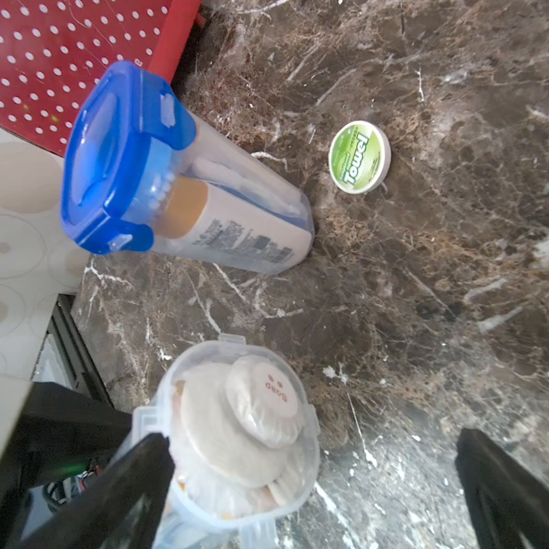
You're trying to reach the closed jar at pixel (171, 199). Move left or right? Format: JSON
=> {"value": "left"}
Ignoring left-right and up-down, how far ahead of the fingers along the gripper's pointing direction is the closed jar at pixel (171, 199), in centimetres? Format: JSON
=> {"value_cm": 8.7}
